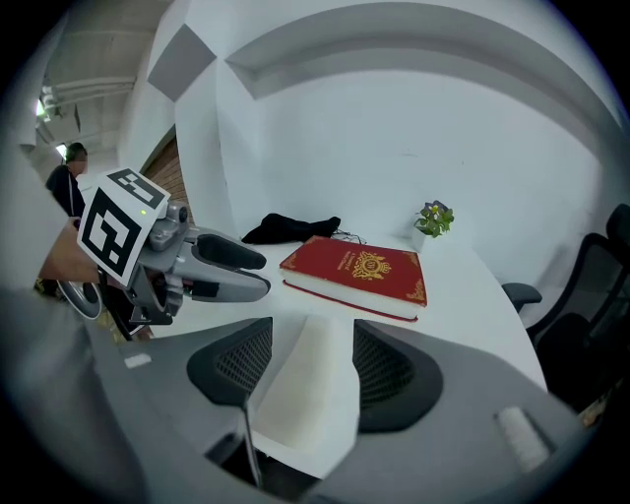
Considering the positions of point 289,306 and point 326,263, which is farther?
point 326,263

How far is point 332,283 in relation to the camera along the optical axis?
9.89 inches

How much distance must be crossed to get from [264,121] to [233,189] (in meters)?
0.30

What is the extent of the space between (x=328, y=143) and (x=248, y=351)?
54.8cm

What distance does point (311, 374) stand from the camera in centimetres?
14.7

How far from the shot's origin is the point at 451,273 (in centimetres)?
29.4

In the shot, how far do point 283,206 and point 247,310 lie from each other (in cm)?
46.6

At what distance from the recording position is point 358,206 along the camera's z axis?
49.1 centimetres

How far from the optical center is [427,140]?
0.31 meters

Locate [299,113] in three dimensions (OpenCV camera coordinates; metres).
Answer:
(-0.049, -0.467, 0.406)

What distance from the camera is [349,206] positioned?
504 mm

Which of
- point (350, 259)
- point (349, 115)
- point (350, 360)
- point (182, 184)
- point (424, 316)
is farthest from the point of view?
point (182, 184)

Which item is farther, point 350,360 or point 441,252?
point 441,252

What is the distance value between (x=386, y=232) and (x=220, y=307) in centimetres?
52.7

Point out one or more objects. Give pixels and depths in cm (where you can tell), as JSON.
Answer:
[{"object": "white case", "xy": [306, 399]}, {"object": "black pouch", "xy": [290, 229], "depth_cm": 48.2}, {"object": "white table", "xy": [463, 296]}, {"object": "dark chair", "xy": [591, 306]}, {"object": "small plant", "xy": [433, 220], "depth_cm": 32.7}, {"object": "red book", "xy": [359, 271], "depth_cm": 26.8}]

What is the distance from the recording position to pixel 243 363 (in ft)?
0.20

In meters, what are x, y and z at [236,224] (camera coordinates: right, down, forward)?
(-0.289, -0.092, 0.519)

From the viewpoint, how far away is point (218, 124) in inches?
13.76
